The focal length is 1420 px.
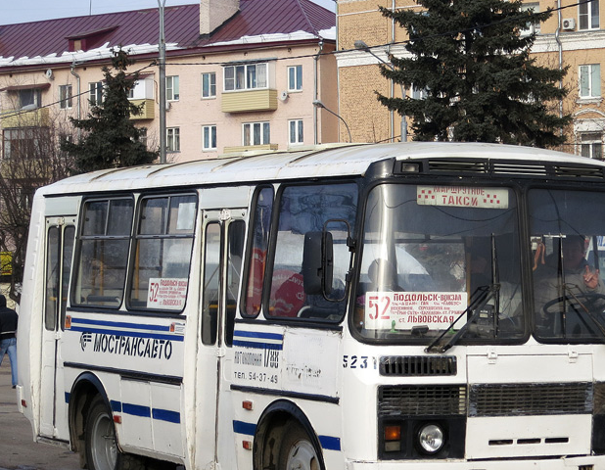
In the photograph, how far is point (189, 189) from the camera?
1126 centimetres

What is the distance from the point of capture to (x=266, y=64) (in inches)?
2854

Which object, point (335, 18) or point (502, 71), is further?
point (335, 18)

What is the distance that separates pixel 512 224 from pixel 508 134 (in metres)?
27.7

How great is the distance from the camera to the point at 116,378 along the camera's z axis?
11.9m

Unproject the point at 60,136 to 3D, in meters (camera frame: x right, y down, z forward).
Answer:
(-11.28, -4.58, 66.18)

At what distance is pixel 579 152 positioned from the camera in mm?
57785

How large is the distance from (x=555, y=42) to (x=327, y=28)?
15.2m

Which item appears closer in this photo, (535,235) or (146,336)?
(535,235)

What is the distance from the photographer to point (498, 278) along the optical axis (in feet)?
30.2

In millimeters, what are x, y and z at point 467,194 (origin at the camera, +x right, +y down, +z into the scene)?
(1082, -267, 9277)

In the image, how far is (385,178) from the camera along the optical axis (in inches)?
359

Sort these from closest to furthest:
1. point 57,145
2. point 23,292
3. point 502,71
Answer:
1. point 23,292
2. point 502,71
3. point 57,145

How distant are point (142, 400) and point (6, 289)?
66109 millimetres

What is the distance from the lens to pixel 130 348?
38.4 feet

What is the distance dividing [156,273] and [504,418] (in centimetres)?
363

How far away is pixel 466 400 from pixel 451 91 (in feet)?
93.3

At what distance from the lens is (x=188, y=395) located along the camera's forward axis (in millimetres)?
10822

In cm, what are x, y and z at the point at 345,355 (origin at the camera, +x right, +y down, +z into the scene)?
(27, 76, 895)

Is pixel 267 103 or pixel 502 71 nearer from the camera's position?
pixel 502 71

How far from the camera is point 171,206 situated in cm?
1150

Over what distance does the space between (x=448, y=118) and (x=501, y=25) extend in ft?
9.00

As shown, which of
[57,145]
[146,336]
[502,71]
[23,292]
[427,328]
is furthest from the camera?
[57,145]
